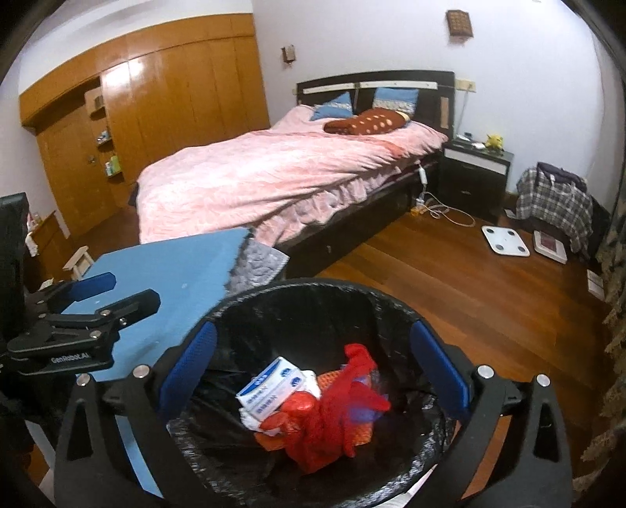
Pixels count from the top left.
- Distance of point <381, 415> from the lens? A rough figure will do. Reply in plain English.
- The depth of point <381, 415> is 0.27 m.
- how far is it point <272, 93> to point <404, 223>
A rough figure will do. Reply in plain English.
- A string stretched from point <272, 93> to point <404, 223> would measure 2.88 m.
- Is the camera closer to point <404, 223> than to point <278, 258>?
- No.
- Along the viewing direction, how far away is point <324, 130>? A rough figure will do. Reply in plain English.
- The range from the camera to point <324, 130> is 1.58 m.
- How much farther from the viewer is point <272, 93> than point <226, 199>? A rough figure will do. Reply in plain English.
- The depth of point <272, 93> exceeds that of point <226, 199> by 2.11 m.
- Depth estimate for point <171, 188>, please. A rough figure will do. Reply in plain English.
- From where the picture was taken, point <171, 188> is about 0.80 m away.
